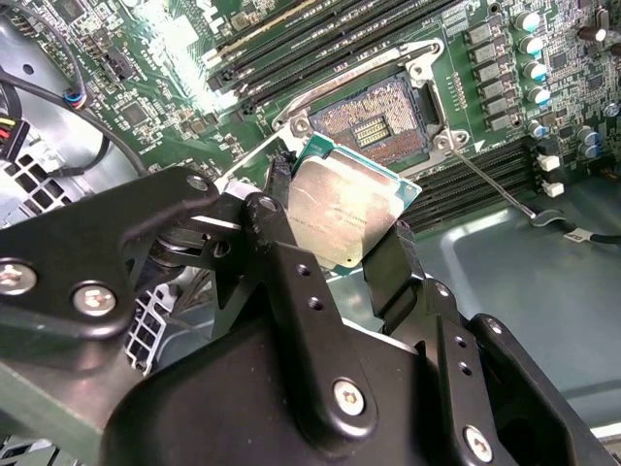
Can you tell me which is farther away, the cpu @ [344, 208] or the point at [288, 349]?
Of the cpu @ [344, 208] and the point at [288, 349], the one with the larger depth is the cpu @ [344, 208].

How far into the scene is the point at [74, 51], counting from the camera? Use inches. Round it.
The distance between the lens and the point at [74, 51] is 8 inches.

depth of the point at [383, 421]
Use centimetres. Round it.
The point at [383, 421] sits 7 centimetres from the camera.

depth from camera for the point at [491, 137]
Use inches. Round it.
Looking through the camera, the point at [491, 137] is about 9 inches away.

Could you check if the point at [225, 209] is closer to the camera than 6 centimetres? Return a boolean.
False

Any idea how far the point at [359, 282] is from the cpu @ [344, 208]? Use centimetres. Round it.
The vector from the point at [359, 282] to the cpu @ [344, 208] has a length of 14 centimetres.

